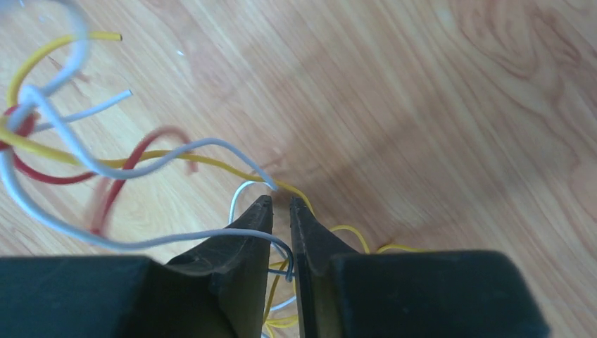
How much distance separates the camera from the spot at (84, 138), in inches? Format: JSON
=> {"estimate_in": 6.5}
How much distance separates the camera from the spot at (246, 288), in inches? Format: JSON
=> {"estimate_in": 2.9}
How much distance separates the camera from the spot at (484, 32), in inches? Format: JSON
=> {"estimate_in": 4.3}
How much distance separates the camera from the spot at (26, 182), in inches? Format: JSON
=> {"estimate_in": 7.3}
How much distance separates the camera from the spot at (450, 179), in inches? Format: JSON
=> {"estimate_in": 5.2}
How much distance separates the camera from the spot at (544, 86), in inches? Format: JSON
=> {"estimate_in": 4.4}
